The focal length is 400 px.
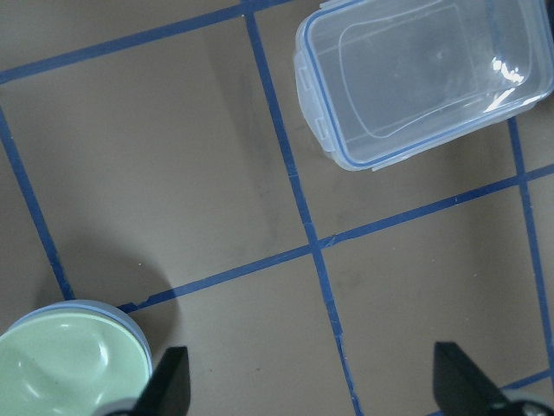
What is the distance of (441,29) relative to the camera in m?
0.350

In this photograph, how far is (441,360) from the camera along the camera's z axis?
137mm

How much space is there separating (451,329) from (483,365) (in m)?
0.064

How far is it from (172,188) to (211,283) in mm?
105

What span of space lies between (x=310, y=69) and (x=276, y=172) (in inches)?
4.52

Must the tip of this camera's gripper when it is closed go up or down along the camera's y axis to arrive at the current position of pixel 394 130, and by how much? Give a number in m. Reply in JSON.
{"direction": "up", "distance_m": 0.122}

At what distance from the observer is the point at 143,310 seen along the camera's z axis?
41.1cm

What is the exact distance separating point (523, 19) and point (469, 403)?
13.59 inches

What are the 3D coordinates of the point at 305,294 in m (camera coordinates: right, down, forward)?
(0.029, 0.092, 0.430)

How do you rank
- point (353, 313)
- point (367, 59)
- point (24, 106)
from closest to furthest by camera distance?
point (367, 59), point (24, 106), point (353, 313)

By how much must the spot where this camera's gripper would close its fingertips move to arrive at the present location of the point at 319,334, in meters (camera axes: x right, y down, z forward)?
(0.033, 0.080, 0.278)

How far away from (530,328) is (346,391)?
22.9 centimetres

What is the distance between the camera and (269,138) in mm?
401

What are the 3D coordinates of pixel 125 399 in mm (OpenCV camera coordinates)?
(-147, 182, 384)

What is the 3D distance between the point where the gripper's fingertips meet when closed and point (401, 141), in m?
0.230

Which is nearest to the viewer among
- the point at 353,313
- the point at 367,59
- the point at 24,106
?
the point at 367,59

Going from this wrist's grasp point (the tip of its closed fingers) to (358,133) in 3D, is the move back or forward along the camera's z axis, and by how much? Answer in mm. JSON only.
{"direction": "forward", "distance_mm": 172}

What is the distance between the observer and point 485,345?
1.529 ft

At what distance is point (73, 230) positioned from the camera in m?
0.391

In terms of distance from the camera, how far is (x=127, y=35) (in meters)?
0.371

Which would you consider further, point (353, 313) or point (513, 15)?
point (353, 313)

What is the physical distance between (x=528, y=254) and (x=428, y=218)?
0.426 feet

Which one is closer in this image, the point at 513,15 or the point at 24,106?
the point at 513,15

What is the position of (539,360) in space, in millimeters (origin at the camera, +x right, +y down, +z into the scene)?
(313, 183, 479)

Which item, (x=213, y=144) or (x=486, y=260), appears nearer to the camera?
(x=213, y=144)

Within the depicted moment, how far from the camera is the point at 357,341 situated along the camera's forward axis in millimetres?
445

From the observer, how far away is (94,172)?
38.5 cm
